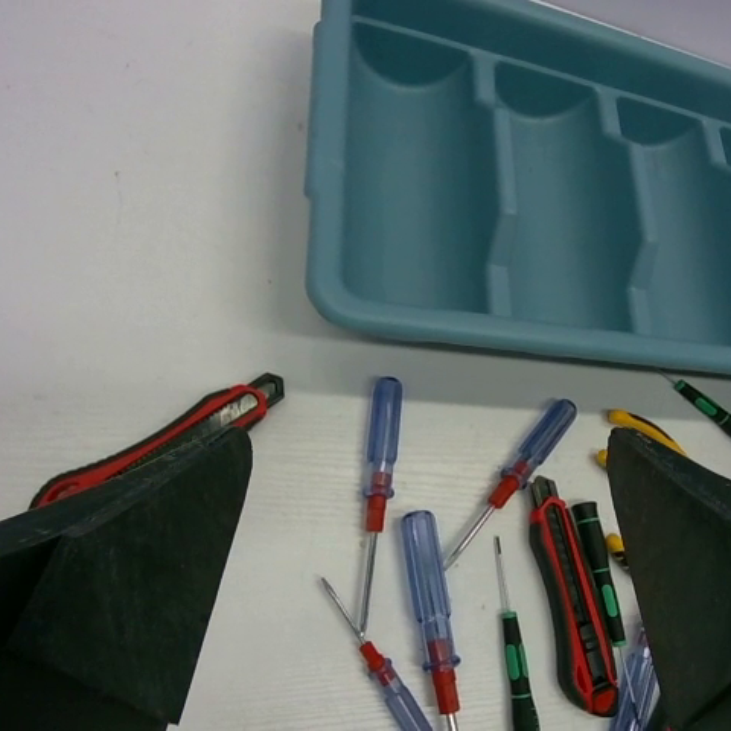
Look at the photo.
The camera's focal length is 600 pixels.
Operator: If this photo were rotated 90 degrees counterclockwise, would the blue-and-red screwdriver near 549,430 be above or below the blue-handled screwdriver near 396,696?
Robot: above
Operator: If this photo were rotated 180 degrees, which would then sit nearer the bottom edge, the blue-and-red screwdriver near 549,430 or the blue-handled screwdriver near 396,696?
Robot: the blue-and-red screwdriver
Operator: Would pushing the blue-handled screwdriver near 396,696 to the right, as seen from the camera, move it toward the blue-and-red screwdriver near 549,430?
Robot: yes
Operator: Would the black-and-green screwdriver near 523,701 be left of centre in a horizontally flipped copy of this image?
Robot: yes
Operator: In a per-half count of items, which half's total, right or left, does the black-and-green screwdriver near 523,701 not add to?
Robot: left
